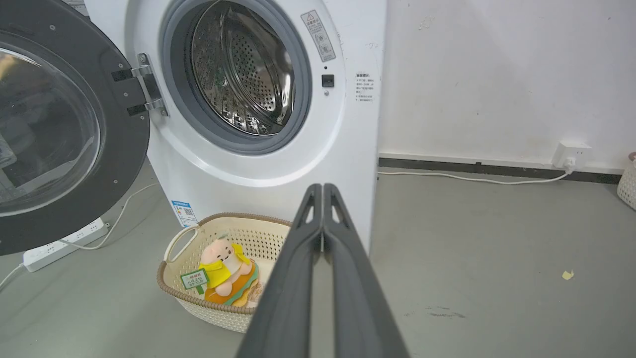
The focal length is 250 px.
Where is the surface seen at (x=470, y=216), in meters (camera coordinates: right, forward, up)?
(0.513, 0.807, -0.133)

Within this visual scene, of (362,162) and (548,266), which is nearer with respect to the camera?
(362,162)

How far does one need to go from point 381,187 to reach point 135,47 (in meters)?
0.859

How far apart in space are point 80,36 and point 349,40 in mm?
481

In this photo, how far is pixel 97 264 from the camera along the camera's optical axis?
0.741m

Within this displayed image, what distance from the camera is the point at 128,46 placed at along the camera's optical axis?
0.509 m

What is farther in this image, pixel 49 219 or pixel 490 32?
pixel 490 32

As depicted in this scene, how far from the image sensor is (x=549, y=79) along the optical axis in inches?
30.18

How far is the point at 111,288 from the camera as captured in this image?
0.662m

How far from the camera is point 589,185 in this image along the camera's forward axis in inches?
34.41

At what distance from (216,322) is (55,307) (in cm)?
50.2

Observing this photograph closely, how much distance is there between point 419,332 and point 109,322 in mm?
736

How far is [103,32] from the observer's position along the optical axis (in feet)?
1.488

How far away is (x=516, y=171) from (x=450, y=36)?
58.3cm

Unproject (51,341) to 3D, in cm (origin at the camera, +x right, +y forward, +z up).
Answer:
(-63.7, 54.0, -39.9)

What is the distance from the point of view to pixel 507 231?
73.5 centimetres

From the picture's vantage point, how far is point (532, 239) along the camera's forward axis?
701 mm

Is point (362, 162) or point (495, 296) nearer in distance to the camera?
point (362, 162)

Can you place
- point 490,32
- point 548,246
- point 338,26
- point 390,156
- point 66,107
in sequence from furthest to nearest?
point 390,156 > point 490,32 > point 548,246 > point 66,107 > point 338,26

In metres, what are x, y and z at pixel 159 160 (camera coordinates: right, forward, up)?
(-0.429, 0.661, 0.042)

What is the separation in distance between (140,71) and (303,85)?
1.204 ft

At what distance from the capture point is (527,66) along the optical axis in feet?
2.512

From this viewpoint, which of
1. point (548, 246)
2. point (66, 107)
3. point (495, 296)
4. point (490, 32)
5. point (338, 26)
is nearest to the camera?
point (338, 26)
